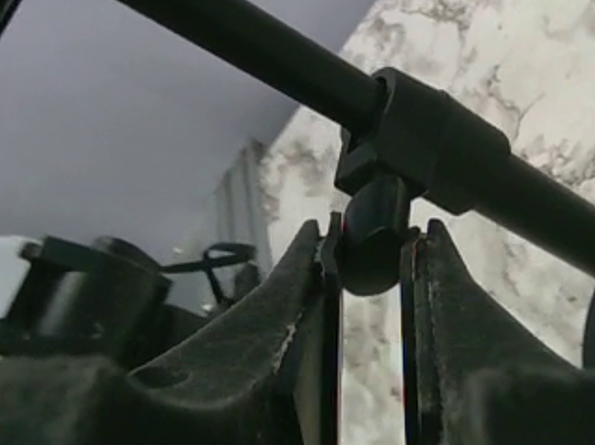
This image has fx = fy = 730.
The range offset of the spot at pixel x=247, y=36 beyond the spot at pixel x=288, y=280 is 2.5cm.
Ranking the spot at pixel x=398, y=419 and the spot at pixel x=105, y=250 by depth, the farther comes out as the spot at pixel x=105, y=250.
The straight-line distance between the spot at pixel x=105, y=250 and the spot at pixel x=508, y=28 is 26.9cm.
Depth-wise, of the spot at pixel x=566, y=99 and the spot at pixel x=75, y=254, the nearer is the spot at pixel x=566, y=99.
Measured from the camera, the spot at pixel x=508, y=28 is 40.5cm away.
